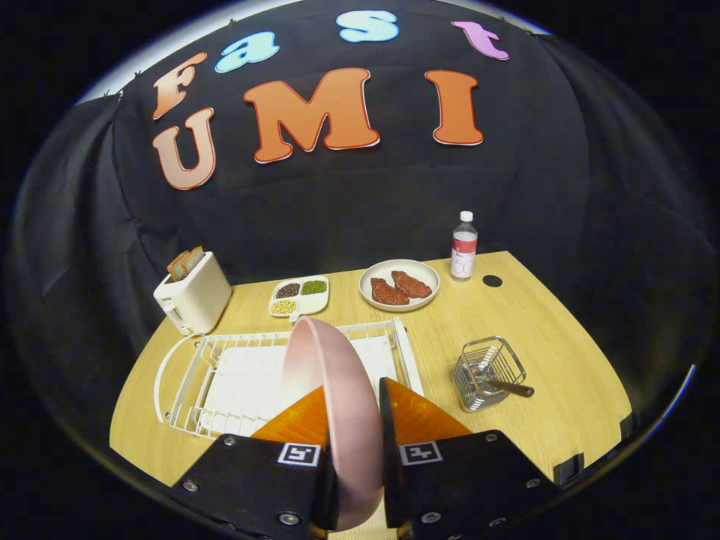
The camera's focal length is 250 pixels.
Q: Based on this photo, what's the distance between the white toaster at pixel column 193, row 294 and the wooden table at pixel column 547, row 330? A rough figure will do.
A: 0.78 metres
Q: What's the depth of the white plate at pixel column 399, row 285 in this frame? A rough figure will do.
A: 0.59 metres
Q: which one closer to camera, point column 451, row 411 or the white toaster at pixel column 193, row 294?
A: Point column 451, row 411
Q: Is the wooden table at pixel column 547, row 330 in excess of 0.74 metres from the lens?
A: No
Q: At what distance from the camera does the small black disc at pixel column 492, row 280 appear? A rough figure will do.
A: 0.57 metres
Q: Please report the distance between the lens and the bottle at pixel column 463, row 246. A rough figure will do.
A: 0.53 metres
